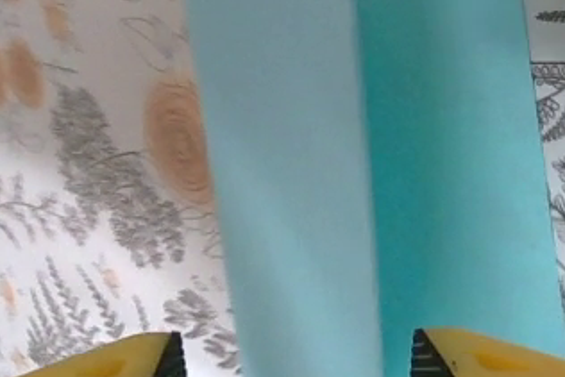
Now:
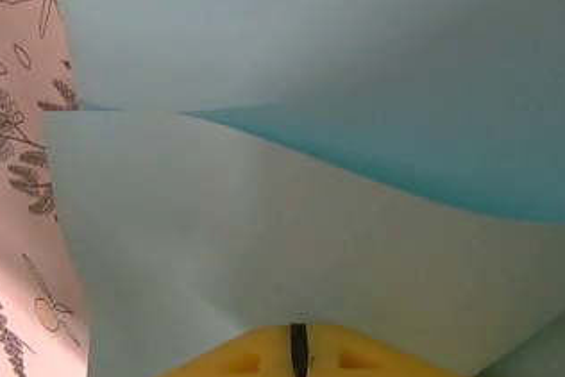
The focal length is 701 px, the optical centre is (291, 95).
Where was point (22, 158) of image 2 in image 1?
[214, 336]
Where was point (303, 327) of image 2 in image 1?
on the gripper
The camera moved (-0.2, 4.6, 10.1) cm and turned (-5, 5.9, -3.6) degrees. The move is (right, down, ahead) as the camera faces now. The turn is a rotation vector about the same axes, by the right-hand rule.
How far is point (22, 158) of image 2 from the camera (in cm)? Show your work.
Same point in image 1: (214, 336)
Lens distortion: small
Without the rotation = (214, 336) rotated by (5, -5.9, 3.6) degrees = (130, 266)
Parallax in x = 130 - 22 = 108 px
Pixels from centre = 130 - 291 = -161 px
Depth = (focal length * move right - pixels from centre * move ahead) / parallax = (701 * (-0.2) - (-161) * 10.1) / 108 = (-140.2 - (-1626.1)) / 108 = 1485.9 / 108 = 13.8 cm
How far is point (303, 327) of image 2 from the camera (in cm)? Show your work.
Same point in image 1: it moves with the camera, so can't triangulate
Depth: about 8.9 cm
